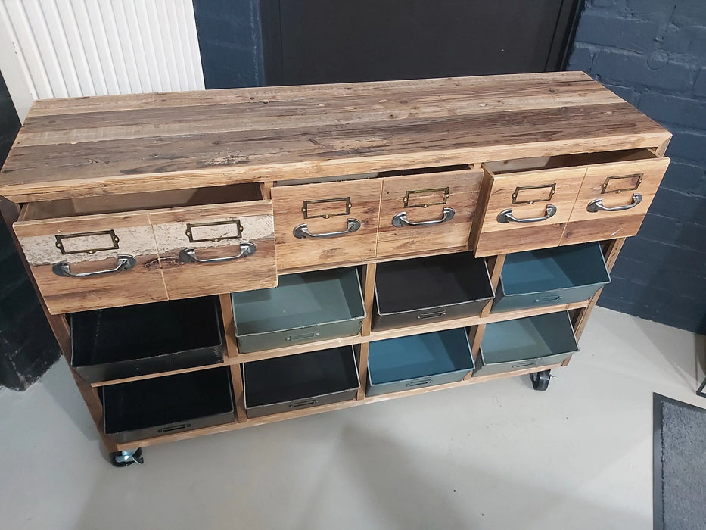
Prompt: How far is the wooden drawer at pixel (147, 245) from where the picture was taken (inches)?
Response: The depth is 54.6 in.

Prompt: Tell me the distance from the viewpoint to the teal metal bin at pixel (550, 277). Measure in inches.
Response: Estimated at 74.1 in.

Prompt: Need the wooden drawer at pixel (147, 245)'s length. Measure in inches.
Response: 17.0 in end to end.

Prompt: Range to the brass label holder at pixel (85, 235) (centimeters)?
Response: It's roughly 134.7 cm from the lens.

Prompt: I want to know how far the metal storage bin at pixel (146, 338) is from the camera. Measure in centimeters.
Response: Roughly 169.0 cm.

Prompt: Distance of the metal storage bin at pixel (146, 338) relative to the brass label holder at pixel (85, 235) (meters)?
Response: Close to 0.399 m.

